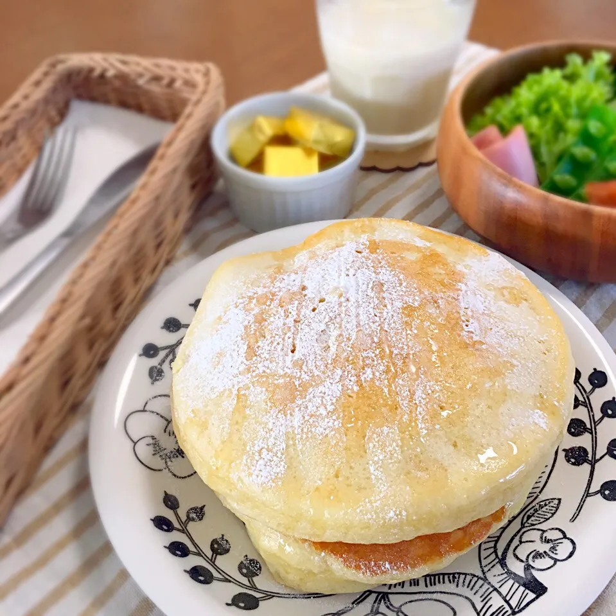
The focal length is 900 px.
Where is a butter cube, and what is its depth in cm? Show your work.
Pixel: (319, 132)
Opposite edges: (286, 118), (352, 147)
Apparent size = sqrt((352 - 286)**2 + (147 - 118)**2) = 72 px
Real size ~ 3.3 cm
Distance from the camera = focal length * real size / apparent size = 900 * 3.3 / 72 = 41.2 cm
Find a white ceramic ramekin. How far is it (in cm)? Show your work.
Pixel: (287, 191)
Opposite edges: (214, 153), (356, 180)
Apparent size = sqrt((356 - 214)**2 + (180 - 153)**2) = 145 px
Real size ~ 6.5 cm
Distance from the camera = focal length * real size / apparent size = 900 * 6.5 / 145 = 40.3 cm
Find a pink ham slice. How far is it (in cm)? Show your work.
Pixel: (514, 156)
Opposite edges: (500, 140), (538, 185)
Apparent size = sqrt((538 - 500)**2 + (185 - 140)**2) = 59 px
Real size ~ 2.6 cm
Distance from the camera = focal length * real size / apparent size = 900 * 2.6 / 59 = 39.7 cm
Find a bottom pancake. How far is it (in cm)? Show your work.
Pixel: (365, 556)
Opposite edges: (268, 566), (521, 506)
Apparent size = sqrt((521 - 268)**2 + (566 - 506)**2) = 260 px
Real size ~ 8.3 cm
Distance from the camera = focal length * real size / apparent size = 900 * 8.3 / 260 = 28.7 cm
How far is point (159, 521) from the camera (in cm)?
30.1
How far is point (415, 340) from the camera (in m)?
0.302
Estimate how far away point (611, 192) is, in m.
0.377
